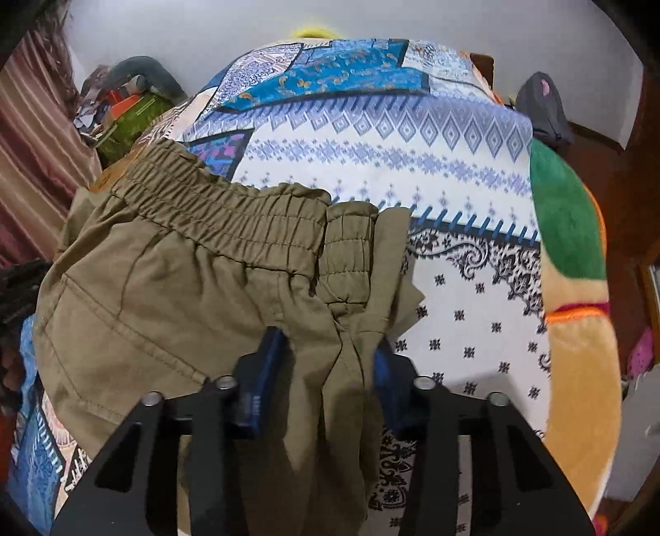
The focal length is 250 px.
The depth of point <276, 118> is 0.190 metres.
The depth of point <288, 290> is 0.128 metres.
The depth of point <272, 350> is 0.096 metres.
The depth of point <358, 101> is 0.174 metres.
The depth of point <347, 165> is 0.168 metres.
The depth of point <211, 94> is 0.409 metres.
